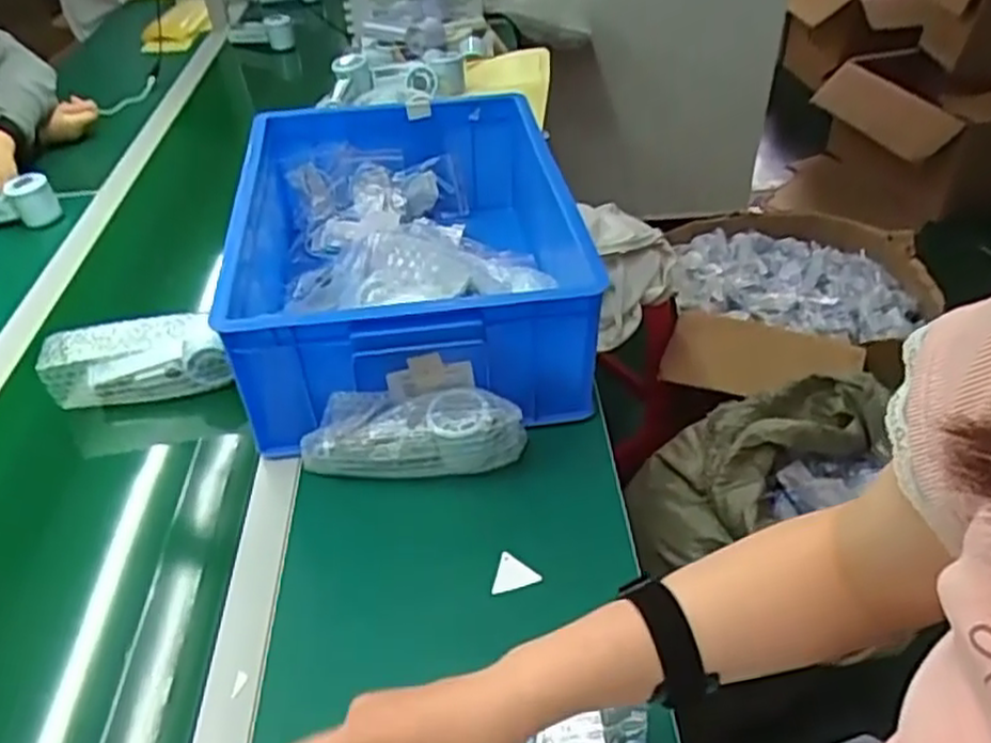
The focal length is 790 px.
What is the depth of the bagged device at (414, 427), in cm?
73.6
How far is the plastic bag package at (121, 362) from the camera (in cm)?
83.8
